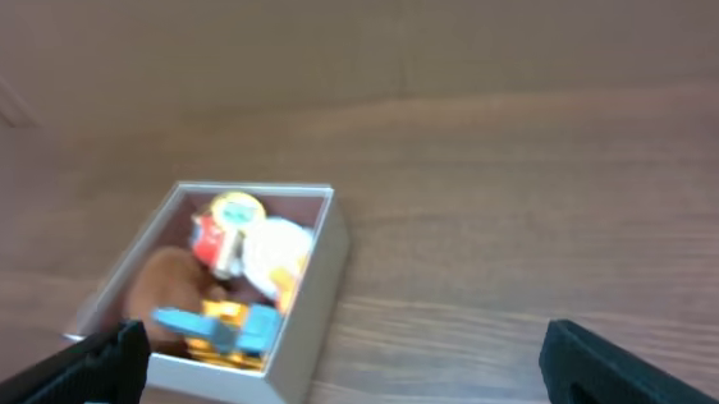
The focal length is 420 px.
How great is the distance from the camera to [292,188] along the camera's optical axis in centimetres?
42.8

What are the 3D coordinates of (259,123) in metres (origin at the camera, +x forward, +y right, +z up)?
(0.701, -0.172, 0.135)

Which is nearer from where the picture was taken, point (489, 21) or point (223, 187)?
point (223, 187)

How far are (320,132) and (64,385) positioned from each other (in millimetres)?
597

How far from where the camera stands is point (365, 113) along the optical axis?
0.66m

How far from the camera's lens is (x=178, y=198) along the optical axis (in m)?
0.46

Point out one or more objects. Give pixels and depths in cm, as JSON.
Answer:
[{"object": "container", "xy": [306, 336], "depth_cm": 35.9}]

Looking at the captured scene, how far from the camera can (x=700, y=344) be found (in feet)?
1.13

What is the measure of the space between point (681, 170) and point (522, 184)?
16.4 centimetres

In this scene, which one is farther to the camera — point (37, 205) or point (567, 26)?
point (37, 205)

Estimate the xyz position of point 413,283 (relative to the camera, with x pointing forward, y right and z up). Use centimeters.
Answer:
(42.9, 5.5, -8.3)

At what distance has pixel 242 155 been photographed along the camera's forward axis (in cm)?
64.3

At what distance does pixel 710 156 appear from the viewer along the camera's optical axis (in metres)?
0.47

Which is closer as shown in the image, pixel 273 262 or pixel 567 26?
pixel 273 262

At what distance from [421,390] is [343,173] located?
301 mm

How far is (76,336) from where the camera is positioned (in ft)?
1.13

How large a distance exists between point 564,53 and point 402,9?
0.23 meters

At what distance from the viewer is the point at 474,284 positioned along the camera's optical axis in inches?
16.38
